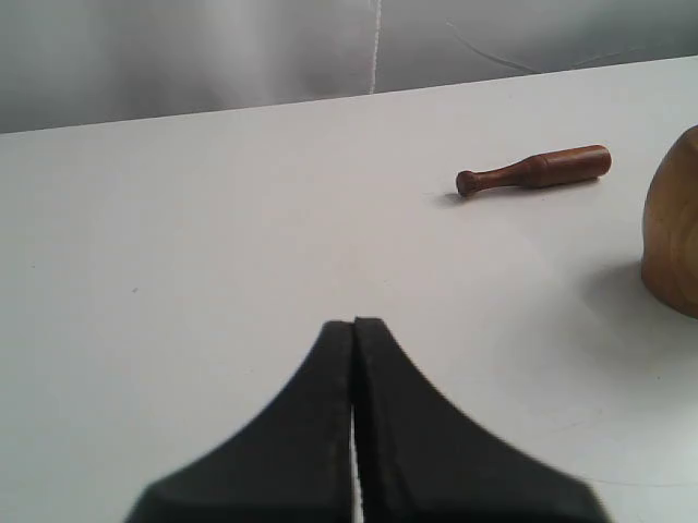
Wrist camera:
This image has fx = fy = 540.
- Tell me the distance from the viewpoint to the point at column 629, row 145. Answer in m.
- 0.507 meters
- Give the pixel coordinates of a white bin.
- no white bin in view
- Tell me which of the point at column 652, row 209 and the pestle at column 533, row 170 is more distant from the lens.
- the pestle at column 533, row 170
